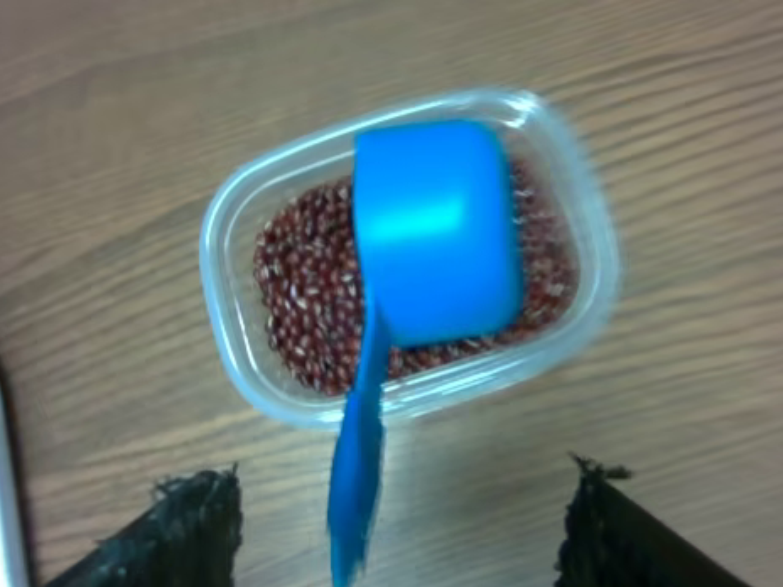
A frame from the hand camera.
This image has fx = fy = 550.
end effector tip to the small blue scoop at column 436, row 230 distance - 10.4cm
